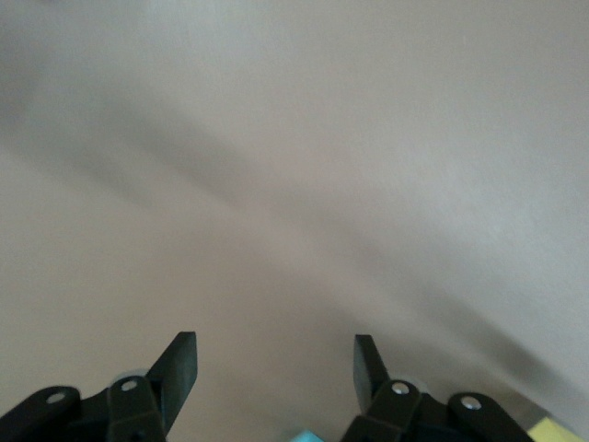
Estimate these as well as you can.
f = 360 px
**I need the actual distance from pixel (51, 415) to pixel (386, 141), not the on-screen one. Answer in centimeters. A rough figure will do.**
27 cm

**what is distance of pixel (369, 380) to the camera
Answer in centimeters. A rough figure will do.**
12 cm

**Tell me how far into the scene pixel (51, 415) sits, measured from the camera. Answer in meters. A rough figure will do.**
0.10 m

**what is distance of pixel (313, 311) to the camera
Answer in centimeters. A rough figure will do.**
34 cm

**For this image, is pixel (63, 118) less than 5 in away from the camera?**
No

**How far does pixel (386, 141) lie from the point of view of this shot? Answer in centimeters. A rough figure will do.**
29 cm

